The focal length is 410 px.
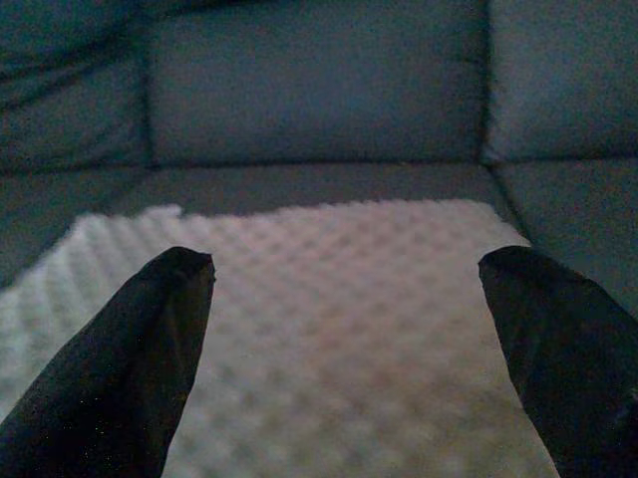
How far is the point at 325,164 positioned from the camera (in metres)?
0.600

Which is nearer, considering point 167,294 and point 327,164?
point 167,294

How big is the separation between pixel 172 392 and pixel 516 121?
1.935 feet

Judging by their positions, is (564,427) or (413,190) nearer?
(564,427)

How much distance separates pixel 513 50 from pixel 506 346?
22.13 inches

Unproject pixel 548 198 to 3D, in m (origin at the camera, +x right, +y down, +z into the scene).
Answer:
(0.262, -0.042, 0.468)

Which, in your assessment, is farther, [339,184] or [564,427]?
[339,184]

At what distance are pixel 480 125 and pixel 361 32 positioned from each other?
0.211 m

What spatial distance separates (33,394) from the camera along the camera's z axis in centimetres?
6.1

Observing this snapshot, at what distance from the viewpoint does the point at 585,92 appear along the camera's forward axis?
51.9 cm

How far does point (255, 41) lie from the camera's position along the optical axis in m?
0.587

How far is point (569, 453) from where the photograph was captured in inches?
2.73

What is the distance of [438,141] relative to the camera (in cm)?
58.0

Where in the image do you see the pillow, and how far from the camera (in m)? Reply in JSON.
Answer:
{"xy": [317, 90], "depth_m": 0.581}

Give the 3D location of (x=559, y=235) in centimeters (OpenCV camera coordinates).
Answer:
(23.8, 0.0, 40.6)

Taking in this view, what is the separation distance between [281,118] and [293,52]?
0.303 feet

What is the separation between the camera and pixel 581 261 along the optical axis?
371 mm

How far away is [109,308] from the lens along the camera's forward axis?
7.6 centimetres
